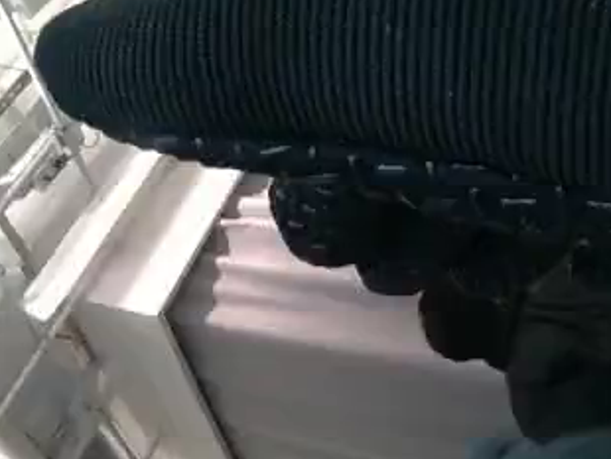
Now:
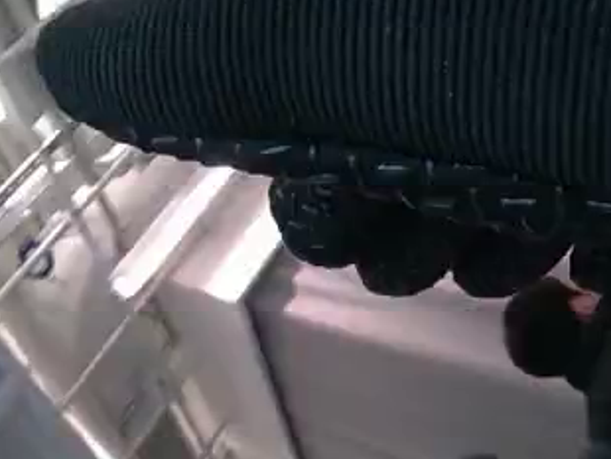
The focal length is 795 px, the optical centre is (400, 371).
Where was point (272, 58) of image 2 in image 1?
on the gripper
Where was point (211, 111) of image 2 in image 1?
on the gripper
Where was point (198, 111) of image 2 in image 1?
on the gripper
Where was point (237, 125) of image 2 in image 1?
on the gripper
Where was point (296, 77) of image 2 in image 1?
on the gripper
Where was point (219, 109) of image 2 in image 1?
on the gripper
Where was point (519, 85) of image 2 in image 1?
on the gripper
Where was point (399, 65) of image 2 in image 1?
on the gripper
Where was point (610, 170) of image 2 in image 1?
on the gripper
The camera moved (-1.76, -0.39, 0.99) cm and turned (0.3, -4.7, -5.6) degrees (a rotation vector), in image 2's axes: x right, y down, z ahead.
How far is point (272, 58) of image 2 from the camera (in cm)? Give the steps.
Same point in image 1: it moves with the camera, so can't triangulate
Depth by eye ≈ 6.7 cm
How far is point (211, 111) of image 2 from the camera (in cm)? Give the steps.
Same point in image 1: it moves with the camera, so can't triangulate
Depth by eye ≈ 7.1 cm
